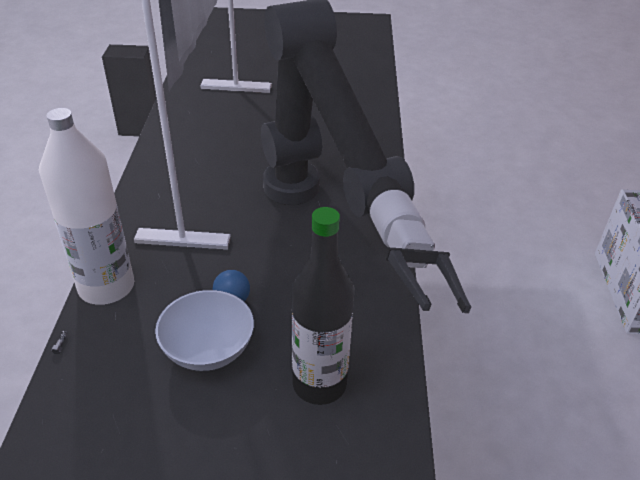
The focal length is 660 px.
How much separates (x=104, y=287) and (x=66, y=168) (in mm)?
215

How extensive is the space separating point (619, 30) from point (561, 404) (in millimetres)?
2671

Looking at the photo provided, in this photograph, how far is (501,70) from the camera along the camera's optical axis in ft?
10.840

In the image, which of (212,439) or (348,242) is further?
(348,242)

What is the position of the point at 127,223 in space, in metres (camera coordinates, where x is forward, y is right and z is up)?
(1.161, -0.339, 0.029)

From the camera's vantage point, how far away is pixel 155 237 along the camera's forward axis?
1117 mm

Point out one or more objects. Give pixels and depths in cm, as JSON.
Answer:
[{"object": "bowl", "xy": [204, 329], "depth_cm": 97.8}]

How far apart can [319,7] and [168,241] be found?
1.484 ft

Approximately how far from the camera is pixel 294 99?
3.490 feet

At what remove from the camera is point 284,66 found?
3.356 ft

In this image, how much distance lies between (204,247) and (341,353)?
0.383 meters

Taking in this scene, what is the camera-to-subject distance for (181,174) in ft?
4.174

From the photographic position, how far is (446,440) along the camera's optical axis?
1742 mm

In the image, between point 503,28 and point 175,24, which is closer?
point 175,24

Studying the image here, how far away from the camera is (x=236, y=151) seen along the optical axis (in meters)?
1.335

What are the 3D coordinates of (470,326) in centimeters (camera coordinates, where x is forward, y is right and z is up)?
(203.9, 46.6, -26.8)

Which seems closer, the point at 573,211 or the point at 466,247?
the point at 466,247

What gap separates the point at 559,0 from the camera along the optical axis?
157.32 inches
